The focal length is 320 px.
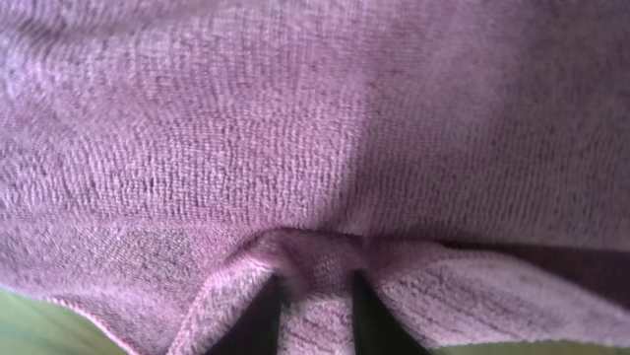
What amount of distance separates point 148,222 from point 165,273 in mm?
24

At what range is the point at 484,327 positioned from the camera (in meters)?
0.121

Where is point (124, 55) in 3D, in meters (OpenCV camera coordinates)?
(-0.050, -0.032, 0.084)

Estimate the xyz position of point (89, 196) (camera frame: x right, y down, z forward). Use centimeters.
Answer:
(-7.2, 0.7, 10.2)

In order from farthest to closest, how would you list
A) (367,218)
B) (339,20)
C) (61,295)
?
1. (61,295)
2. (367,218)
3. (339,20)

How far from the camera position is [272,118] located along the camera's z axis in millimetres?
94

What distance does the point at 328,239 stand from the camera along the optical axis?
110mm

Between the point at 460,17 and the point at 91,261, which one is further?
the point at 91,261

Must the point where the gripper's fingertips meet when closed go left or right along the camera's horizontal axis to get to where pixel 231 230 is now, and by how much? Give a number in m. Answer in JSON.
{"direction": "left", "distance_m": 0.027}

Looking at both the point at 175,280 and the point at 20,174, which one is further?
the point at 175,280

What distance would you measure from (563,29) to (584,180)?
0.160ft

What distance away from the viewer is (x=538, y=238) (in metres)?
0.108

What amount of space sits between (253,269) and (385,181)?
0.054 meters

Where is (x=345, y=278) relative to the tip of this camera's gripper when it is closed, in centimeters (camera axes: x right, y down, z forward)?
(1.1, 0.0, 1.3)

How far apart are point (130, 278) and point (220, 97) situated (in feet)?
0.270

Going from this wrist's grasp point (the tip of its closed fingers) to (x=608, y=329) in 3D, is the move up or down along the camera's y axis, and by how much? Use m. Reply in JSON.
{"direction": "down", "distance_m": 0.023}

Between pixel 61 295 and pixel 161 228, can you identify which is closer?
pixel 161 228

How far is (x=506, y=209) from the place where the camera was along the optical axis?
4.10 inches

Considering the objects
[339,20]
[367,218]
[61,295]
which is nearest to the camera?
[339,20]

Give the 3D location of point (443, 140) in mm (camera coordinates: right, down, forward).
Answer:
(40, -11, 96)

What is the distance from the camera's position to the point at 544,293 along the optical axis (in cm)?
11.4

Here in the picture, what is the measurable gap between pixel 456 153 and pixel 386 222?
31 mm

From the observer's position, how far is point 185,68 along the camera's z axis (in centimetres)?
8.6

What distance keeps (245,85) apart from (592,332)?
15.5cm

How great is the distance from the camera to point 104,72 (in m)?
0.086

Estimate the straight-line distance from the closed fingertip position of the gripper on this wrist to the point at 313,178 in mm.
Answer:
34

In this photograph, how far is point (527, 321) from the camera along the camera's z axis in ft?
0.392
